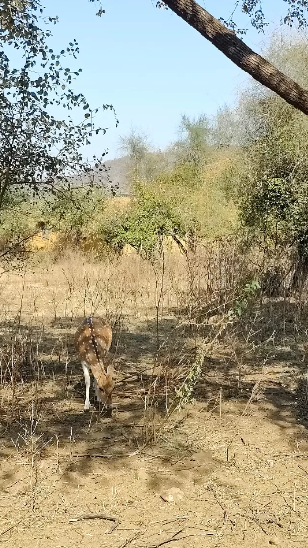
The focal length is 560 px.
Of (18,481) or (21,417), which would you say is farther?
(21,417)

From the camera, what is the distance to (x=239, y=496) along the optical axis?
156 inches

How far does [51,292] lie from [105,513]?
9.90m

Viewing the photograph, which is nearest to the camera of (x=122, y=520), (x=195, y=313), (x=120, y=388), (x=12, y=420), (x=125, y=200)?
(x=122, y=520)

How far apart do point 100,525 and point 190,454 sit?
4.03ft

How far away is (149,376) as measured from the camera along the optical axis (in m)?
6.70

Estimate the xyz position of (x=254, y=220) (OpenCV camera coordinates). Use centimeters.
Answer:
(237, -125, 1319)

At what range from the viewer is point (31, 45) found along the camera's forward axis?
5.78 meters

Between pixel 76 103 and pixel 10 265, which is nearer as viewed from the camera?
pixel 76 103

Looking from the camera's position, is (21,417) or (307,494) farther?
(21,417)

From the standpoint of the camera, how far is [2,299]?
9.96 m

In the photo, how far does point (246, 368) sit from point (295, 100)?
355 cm

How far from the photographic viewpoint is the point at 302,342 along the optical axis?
864 cm

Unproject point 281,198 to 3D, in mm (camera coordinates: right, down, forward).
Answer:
(2796, -1663, 12360)

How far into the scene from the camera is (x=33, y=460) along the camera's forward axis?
4.01 metres

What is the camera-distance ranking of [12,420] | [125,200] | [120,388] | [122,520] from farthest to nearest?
1. [125,200]
2. [120,388]
3. [12,420]
4. [122,520]

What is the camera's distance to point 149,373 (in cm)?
685

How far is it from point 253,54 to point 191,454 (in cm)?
351

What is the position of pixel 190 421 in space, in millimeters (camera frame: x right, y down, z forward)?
(355, 1426, 5376)

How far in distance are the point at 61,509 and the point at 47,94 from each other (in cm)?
391

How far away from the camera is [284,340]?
874 cm

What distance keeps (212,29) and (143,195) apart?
14.3m

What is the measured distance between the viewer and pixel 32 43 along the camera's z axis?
5.79 meters
